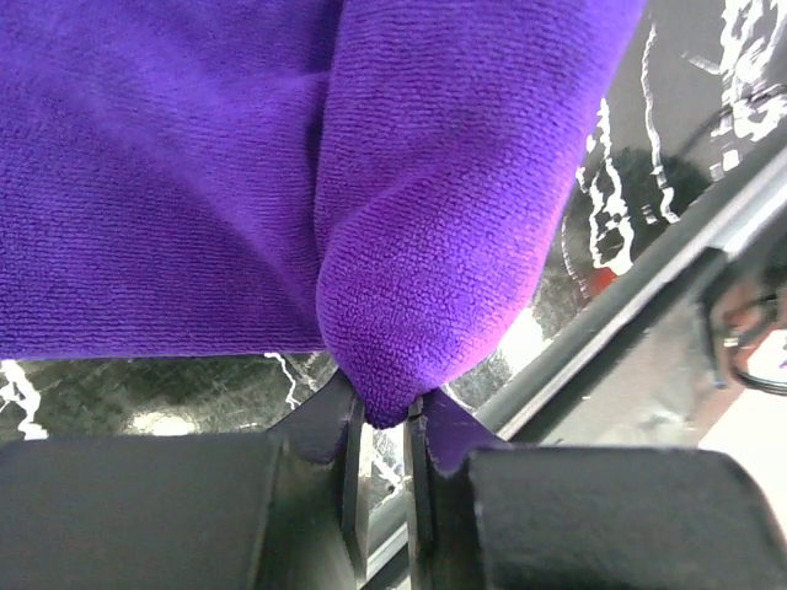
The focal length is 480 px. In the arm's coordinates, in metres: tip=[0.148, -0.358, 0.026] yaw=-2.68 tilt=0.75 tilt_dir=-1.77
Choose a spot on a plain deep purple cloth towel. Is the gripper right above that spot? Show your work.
Plain deep purple cloth towel: pixel (236, 177)
Where the gripper would land: (378, 353)
Error right in the image ≈ -0.041 m
Error up in the image ≈ 0.056 m
Image right, in the arm's axes = (cos(yaw), sin(yaw)) = (cos(-2.68), sin(-2.68)) = (-0.895, -0.445)
Image up, in the arm's axes = (-sin(yaw), cos(yaw)) = (0.445, -0.895)
Move = error right * image right + error up * image up = -0.041 * (-0.895, -0.445) + 0.056 * (0.445, -0.895) = (0.062, -0.032) m
Target = tip + move = (0.148, -0.358) + (0.062, -0.032) = (0.210, -0.390) m
Distance to move = sqrt(0.062^2 + (-0.032)^2) = 0.070 m
Lined up (within 0.02 m)? 0.070 >= 0.02, so no
